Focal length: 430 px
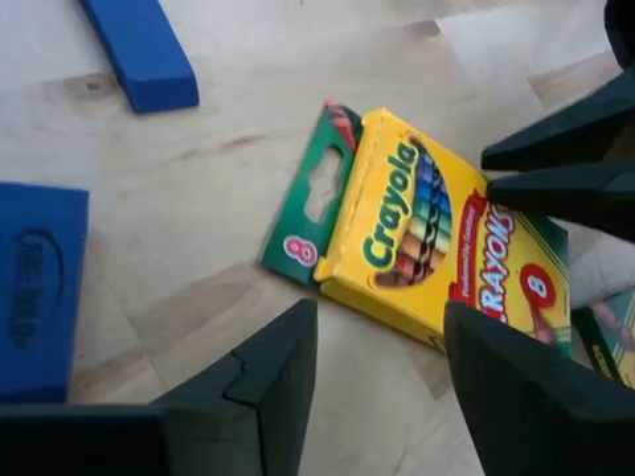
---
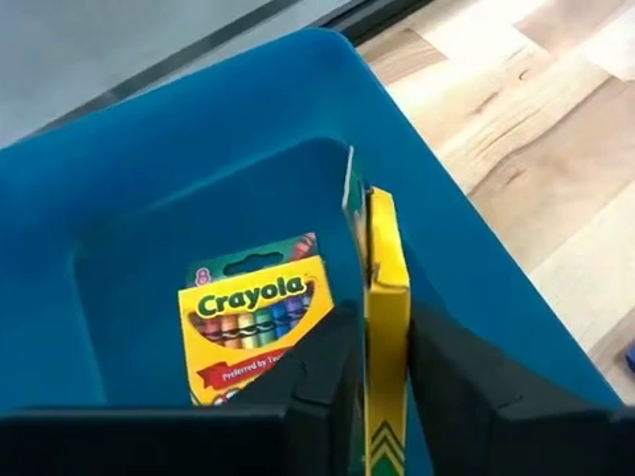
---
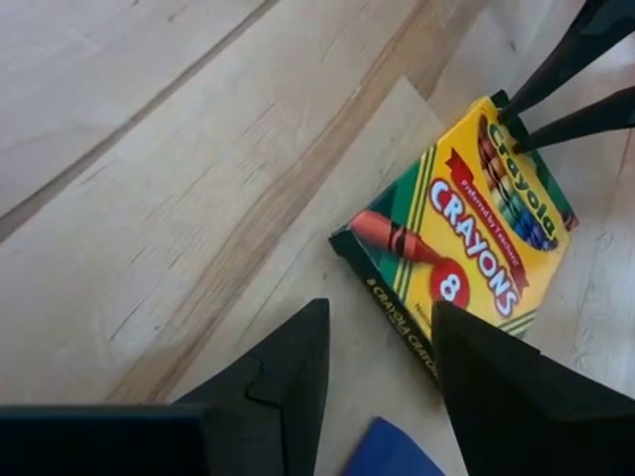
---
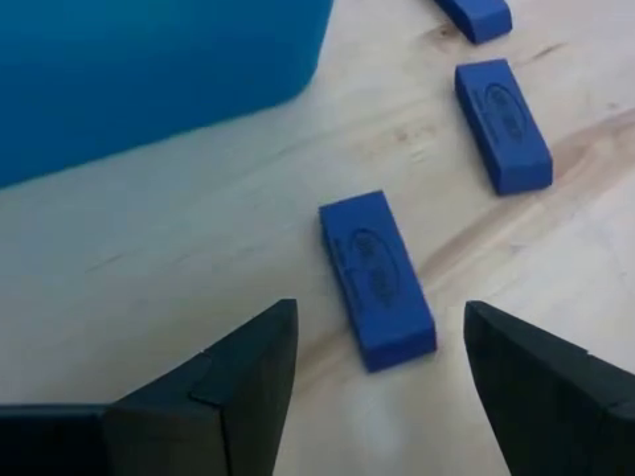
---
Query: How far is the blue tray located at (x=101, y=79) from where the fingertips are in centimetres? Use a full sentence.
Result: The blue tray located at (x=101, y=79) is located 9 centimeters from the end effector's fingertips.
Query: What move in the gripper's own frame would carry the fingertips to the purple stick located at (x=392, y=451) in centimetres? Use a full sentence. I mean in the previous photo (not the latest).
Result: In the end effector's own frame, reaching the purple stick located at (x=392, y=451) takes a move of 0 centimeters right, 4 centimeters down and 1 centimeter back.
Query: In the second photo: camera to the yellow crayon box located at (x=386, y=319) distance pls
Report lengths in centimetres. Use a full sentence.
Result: In camera coordinates, the yellow crayon box located at (x=386, y=319) has a depth of 9 centimeters.
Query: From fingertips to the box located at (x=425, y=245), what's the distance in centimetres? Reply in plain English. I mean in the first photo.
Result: Straight-line range from the fingertips to the box located at (x=425, y=245): 4 centimeters.
